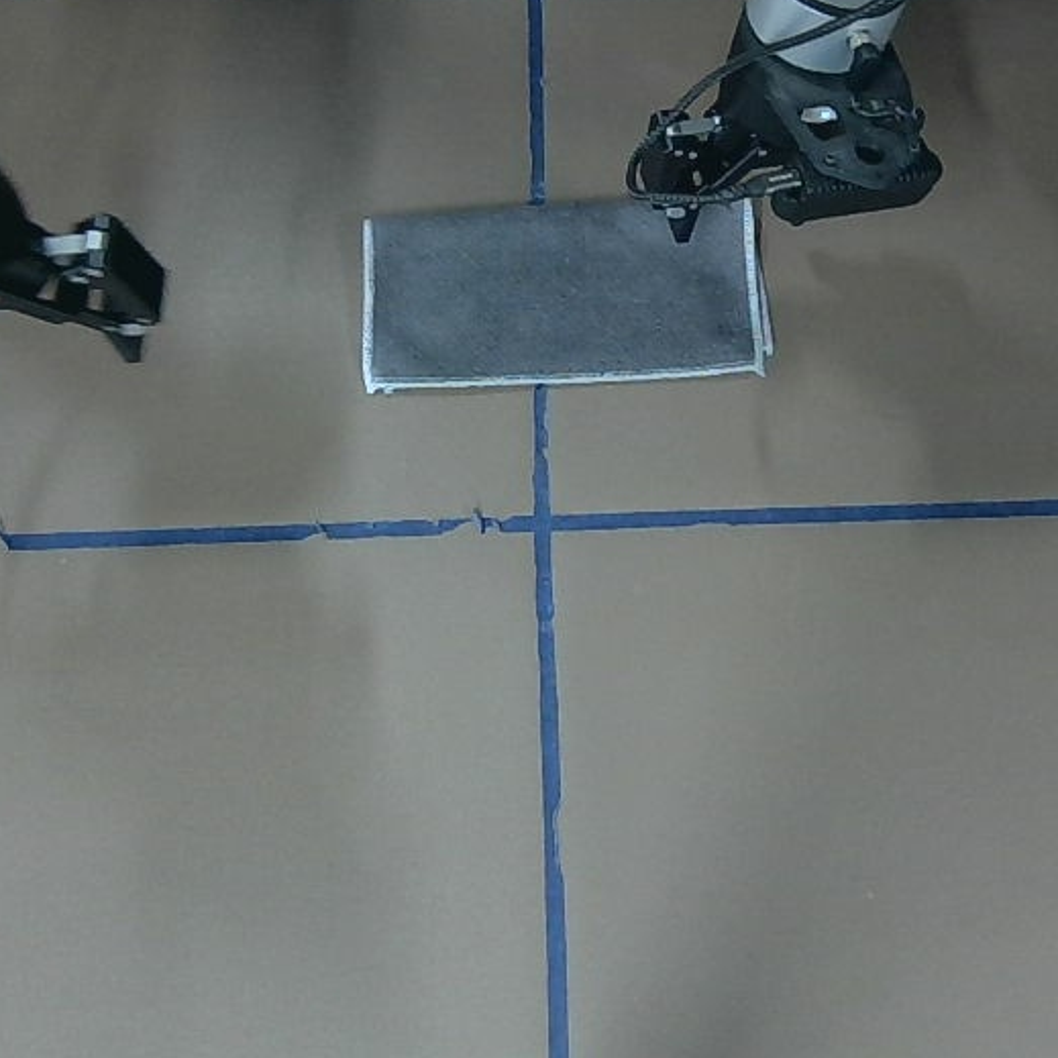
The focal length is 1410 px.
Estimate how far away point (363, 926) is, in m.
0.743
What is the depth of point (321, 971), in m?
0.731
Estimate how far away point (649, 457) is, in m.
0.850
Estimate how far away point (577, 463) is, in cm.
84.9
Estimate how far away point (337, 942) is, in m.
0.740
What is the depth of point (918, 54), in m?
0.985
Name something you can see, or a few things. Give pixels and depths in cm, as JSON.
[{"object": "pink towel grey back", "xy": [614, 290], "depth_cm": 89.0}]
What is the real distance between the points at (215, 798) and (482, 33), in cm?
52.2
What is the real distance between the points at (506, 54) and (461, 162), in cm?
9.2
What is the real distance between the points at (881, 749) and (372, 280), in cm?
41.6
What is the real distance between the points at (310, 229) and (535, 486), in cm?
23.1
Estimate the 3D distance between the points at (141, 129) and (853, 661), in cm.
57.0
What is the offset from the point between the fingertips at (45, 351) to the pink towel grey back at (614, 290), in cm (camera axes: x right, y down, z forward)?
28.1, -3.9, 18.6
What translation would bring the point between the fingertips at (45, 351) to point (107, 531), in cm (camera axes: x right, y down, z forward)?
-1.3, 10.4, 11.4
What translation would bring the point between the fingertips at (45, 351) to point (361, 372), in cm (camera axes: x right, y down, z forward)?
12.6, 1.2, 16.3
